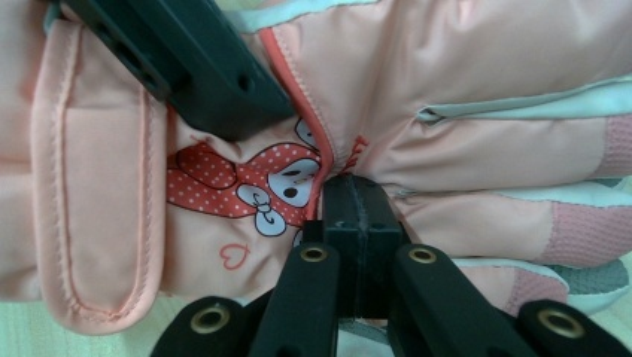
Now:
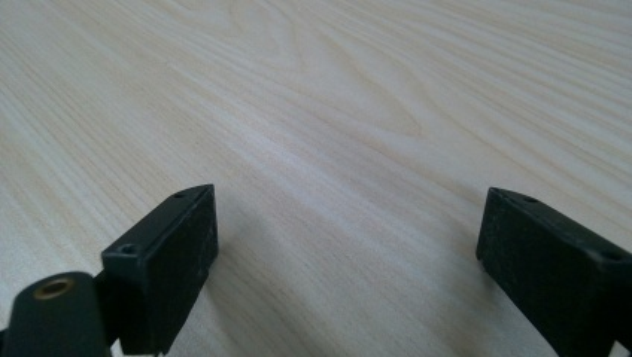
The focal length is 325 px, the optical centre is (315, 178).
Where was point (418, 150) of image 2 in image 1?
out of view
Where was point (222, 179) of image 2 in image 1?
out of view
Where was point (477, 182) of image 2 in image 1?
out of view
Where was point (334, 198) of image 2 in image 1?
out of view
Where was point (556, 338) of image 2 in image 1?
on the gripper
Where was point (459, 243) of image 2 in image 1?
out of view
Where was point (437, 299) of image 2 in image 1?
out of view
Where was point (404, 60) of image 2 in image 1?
out of view
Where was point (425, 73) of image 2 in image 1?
out of view
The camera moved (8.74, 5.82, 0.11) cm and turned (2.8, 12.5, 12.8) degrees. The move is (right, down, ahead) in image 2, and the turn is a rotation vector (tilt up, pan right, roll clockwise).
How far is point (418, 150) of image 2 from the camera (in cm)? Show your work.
Match in image 1: out of view, so can't triangulate
Depth ≈ 12.1 cm
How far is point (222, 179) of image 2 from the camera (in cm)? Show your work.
Match in image 1: out of view, so can't triangulate
Depth ≈ 11.5 cm
